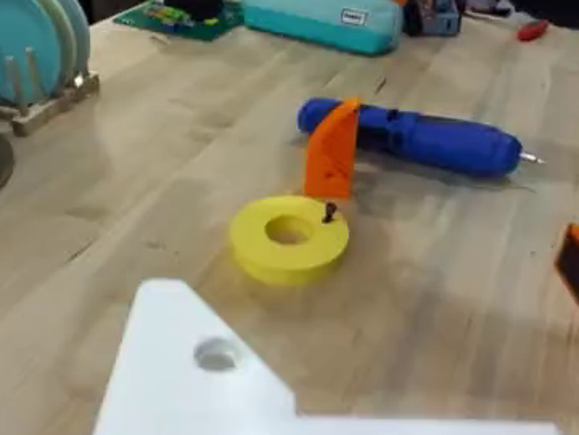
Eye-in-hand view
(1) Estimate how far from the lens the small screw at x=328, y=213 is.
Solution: Looking through the camera, the small screw at x=328, y=213 is about 44.3 centimeters away.
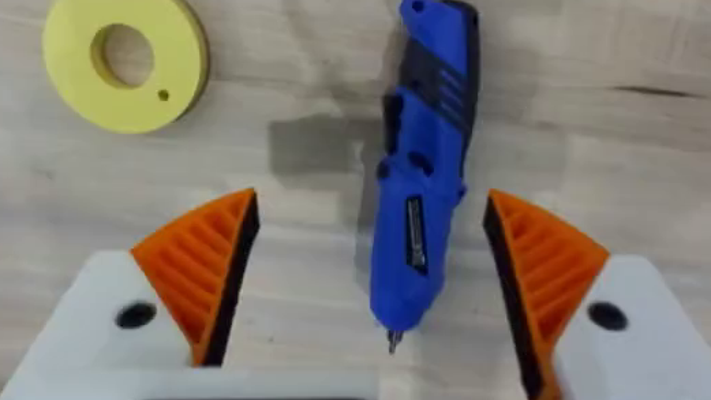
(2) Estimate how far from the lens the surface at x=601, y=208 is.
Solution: Looking through the camera, the surface at x=601, y=208 is about 33.8 centimeters away.
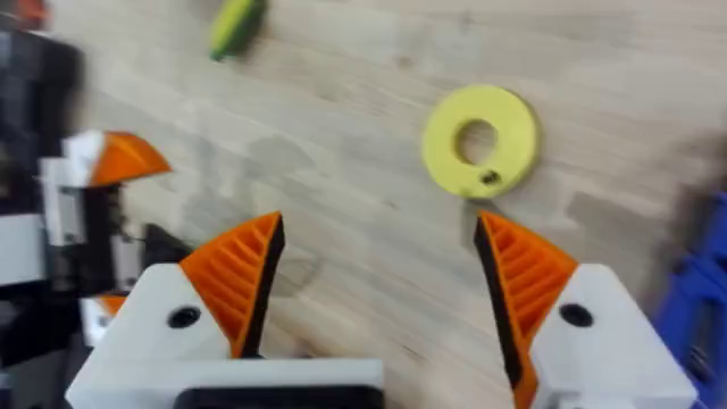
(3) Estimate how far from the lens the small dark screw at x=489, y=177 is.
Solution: Looking through the camera, the small dark screw at x=489, y=177 is about 31.7 centimeters away.
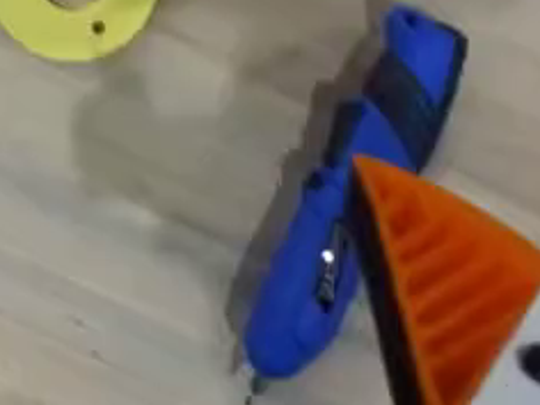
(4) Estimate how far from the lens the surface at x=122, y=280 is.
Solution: Looking through the camera, the surface at x=122, y=280 is about 46.7 centimeters away.
